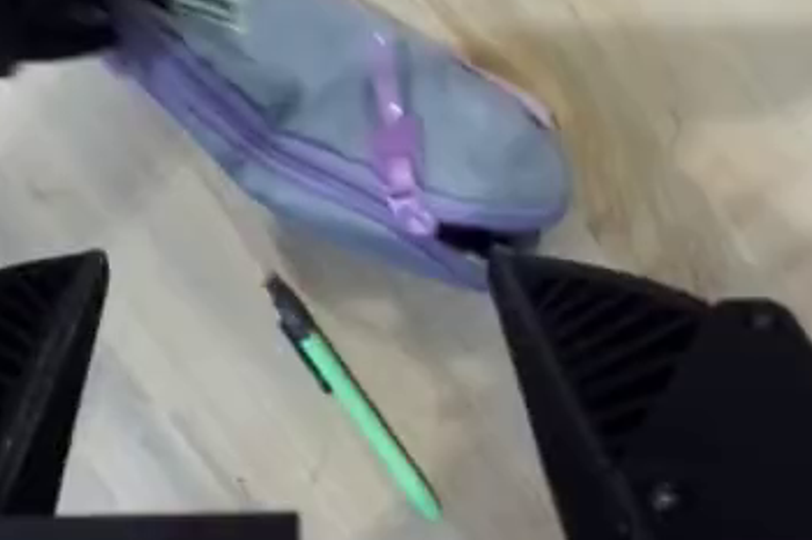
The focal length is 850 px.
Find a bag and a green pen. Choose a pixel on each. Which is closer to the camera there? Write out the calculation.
Bag: pixel (397, 154), depth ≈ 31.2 cm
Green pen: pixel (300, 327), depth ≈ 41.0 cm
Depths: 31.2 < 41.0
Answer: bag
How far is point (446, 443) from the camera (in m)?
0.416
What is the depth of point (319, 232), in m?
0.326
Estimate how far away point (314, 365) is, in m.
0.414
